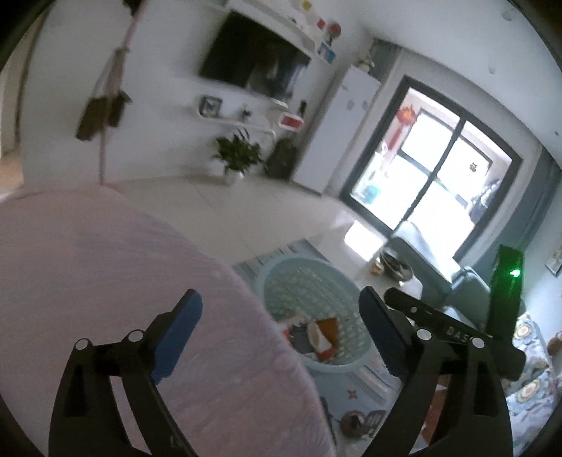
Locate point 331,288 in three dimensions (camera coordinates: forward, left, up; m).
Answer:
(0.484, -0.120, -0.129)

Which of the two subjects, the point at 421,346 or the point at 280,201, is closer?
the point at 421,346

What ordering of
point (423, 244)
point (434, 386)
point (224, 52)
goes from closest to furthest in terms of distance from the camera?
1. point (434, 386)
2. point (224, 52)
3. point (423, 244)

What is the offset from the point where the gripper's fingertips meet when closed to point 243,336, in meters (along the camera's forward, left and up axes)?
(0.046, 0.032, -0.058)

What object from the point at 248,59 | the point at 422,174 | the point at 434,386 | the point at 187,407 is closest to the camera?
the point at 434,386

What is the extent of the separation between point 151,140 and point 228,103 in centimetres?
72.6

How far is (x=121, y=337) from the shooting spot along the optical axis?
12.1 cm

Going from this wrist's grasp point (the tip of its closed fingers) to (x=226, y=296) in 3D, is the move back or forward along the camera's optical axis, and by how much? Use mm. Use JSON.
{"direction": "forward", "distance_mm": 71}

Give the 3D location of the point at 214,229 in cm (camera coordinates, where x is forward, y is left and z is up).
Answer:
(140.4, 44.0, 2.2)

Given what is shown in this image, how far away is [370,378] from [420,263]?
1.346 m

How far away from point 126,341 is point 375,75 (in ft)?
10.616

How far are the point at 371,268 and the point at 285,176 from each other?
1890 millimetres

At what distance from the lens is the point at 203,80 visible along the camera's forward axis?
50.13 inches

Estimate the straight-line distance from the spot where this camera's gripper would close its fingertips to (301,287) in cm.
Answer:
37.3

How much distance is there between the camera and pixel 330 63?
1.899 meters

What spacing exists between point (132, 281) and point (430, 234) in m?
3.287

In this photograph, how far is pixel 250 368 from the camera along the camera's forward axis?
0.503 ft

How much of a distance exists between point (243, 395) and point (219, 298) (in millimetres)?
95

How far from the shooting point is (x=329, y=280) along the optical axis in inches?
18.98

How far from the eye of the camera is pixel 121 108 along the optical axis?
84.2 centimetres

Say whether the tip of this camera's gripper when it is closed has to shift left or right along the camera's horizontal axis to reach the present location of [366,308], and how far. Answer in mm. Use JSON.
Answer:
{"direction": "right", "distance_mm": 43}

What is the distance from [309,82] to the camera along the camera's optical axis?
6.481 feet

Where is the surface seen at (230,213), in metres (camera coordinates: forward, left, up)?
(1.629, 0.381, 0.147)

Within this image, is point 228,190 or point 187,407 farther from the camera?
point 228,190

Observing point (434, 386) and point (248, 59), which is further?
point (248, 59)

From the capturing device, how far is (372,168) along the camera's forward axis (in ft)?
10.433

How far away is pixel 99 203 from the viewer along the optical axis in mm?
201
